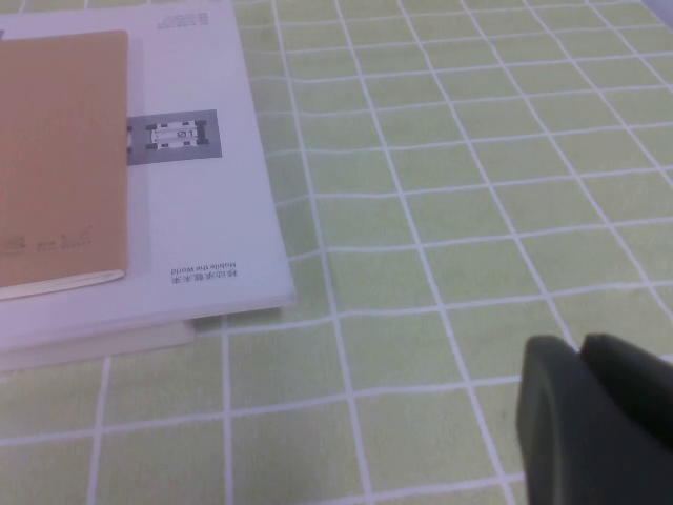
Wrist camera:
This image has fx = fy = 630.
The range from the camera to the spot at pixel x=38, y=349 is 258 millimeters.
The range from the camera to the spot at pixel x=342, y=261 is 309 millimeters.
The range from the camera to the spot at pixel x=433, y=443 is 243 millimeters.
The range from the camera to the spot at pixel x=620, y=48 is 449 millimeters.
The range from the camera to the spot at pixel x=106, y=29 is 401 millimeters.
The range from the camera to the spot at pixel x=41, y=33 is 397 millimeters.
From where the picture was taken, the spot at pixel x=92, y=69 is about 358 millimeters away.
